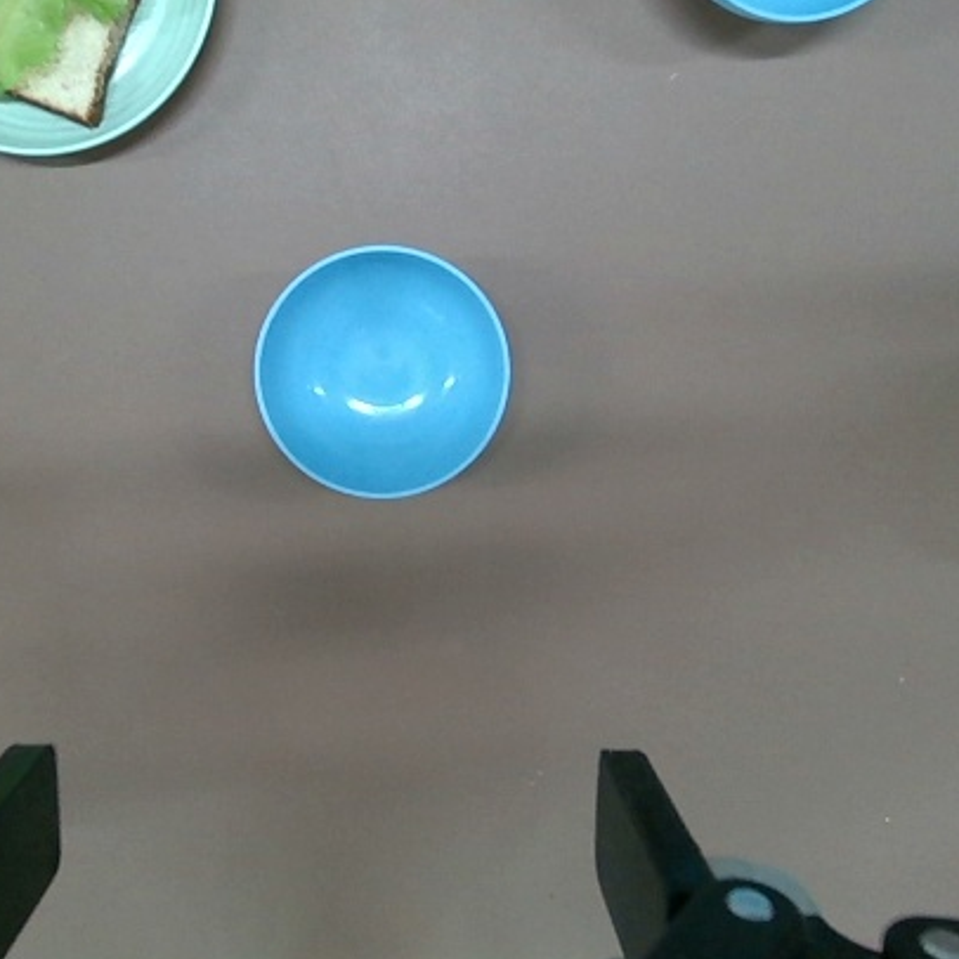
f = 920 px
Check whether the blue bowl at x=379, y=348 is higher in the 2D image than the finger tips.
Yes.

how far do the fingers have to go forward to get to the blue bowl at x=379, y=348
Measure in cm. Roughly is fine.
36 cm.

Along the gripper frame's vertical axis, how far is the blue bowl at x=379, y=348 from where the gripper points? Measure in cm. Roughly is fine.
7 cm up.

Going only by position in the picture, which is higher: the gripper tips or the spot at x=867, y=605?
The spot at x=867, y=605.

